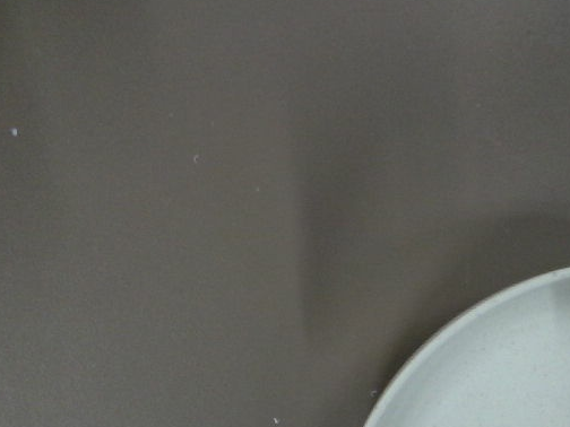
the surface at (434,162) distance from lens: 19 centimetres
the surface at (182,87) range from camera: 18 centimetres
3D dist the surface at (97,284) to the surface at (434,162): 13 centimetres
range the surface at (555,315) to the surface at (430,324): 5 centimetres
camera range to the surface at (97,284): 19 centimetres
